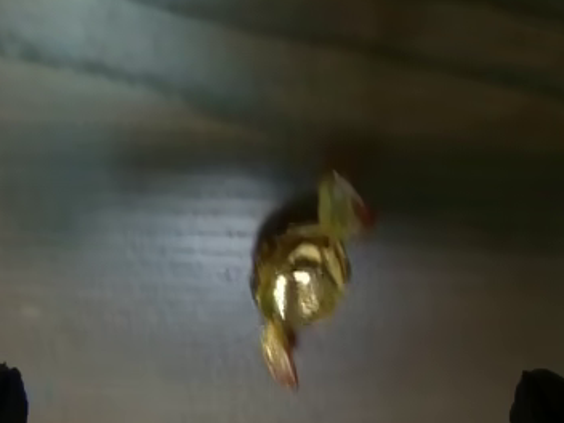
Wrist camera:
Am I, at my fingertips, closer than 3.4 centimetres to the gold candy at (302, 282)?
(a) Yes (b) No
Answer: (a)
